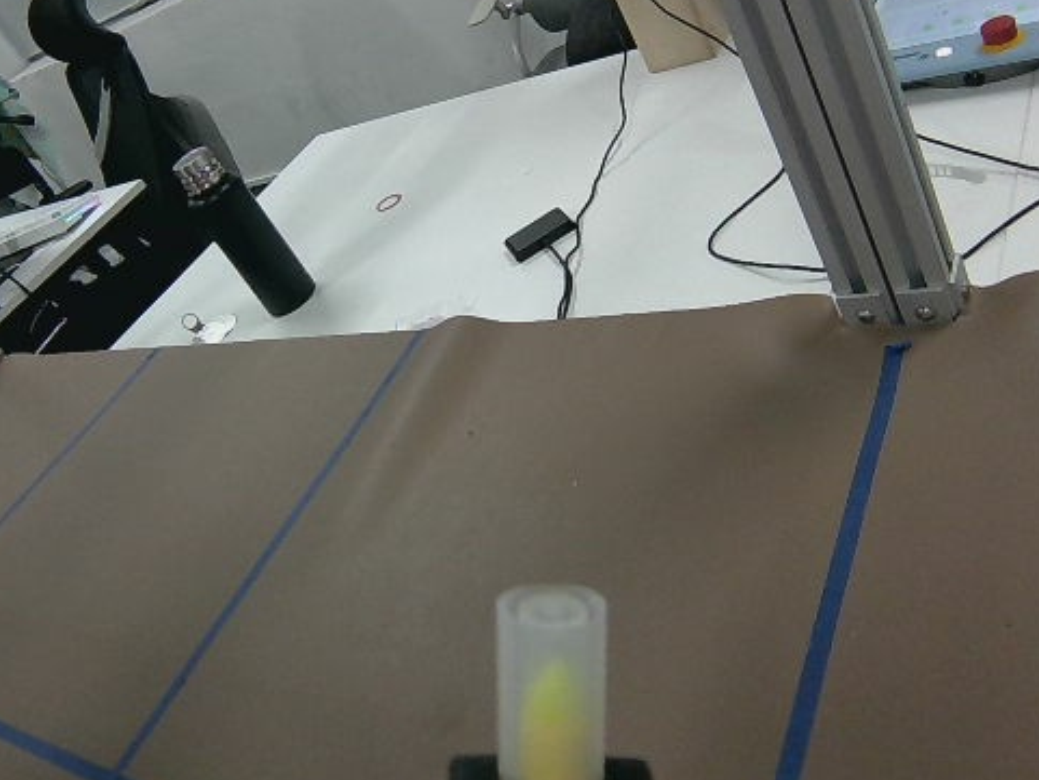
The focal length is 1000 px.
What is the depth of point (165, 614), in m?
0.713
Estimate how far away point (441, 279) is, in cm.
114.3
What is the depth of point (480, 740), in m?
0.499
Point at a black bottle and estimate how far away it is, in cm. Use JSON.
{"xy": [227, 208], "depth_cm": 119.3}
